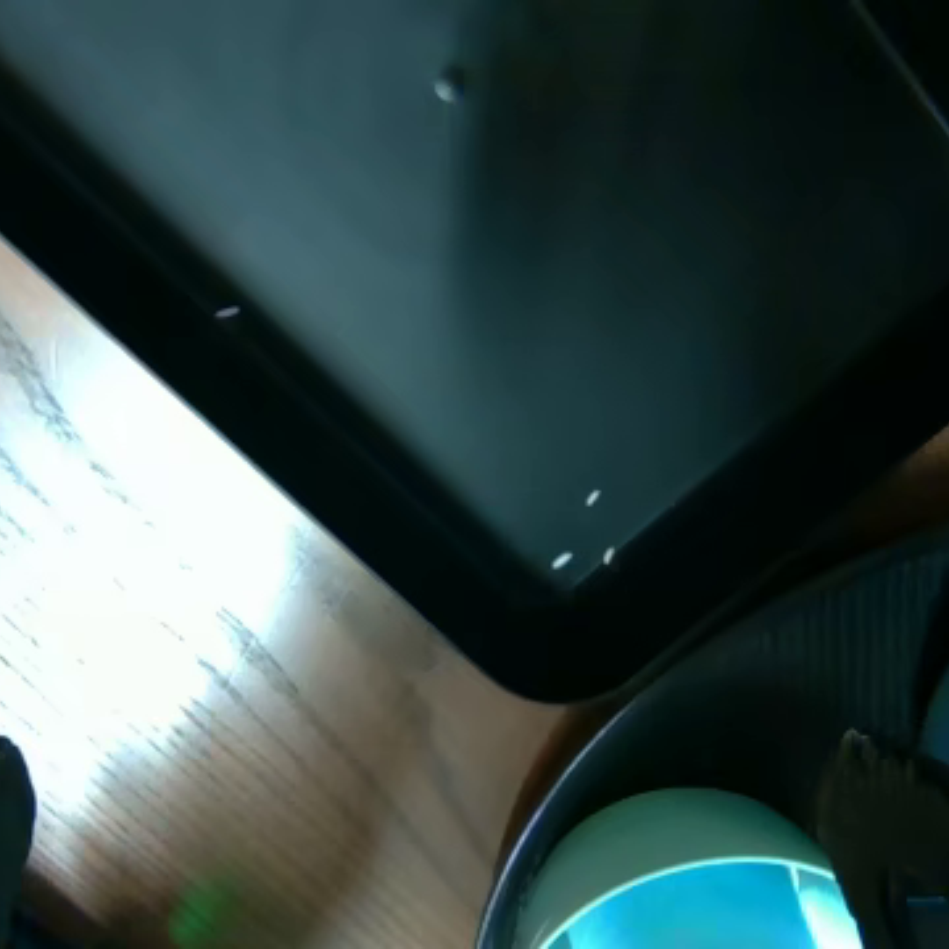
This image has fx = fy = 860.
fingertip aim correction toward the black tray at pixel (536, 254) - Right by 2.9 centimetres; up by 2.5 centimetres.
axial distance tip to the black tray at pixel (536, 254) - 16.0 centimetres.
